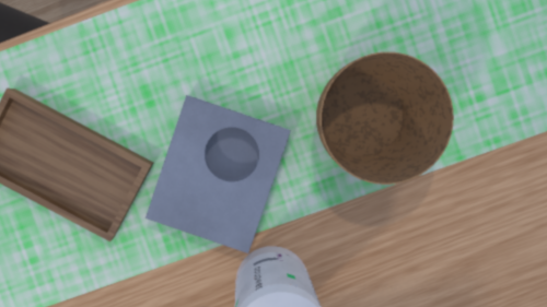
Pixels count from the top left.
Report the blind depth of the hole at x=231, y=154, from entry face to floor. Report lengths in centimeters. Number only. 1.6
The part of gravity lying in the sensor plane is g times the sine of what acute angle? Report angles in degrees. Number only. 8
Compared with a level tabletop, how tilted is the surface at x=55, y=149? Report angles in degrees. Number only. 0
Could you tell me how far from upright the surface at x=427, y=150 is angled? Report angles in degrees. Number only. 6
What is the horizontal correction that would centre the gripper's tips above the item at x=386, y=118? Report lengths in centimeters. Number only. 12.2
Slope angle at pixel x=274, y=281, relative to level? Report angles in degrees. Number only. 90
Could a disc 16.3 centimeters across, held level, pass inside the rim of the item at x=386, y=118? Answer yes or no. No
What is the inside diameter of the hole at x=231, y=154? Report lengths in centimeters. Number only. 4.4
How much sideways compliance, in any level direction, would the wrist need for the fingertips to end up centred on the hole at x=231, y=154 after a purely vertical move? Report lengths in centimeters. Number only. 1.7
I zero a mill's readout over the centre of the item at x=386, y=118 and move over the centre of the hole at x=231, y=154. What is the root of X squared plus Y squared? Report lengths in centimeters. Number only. 11.1
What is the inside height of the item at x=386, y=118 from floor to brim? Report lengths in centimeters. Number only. 6.1
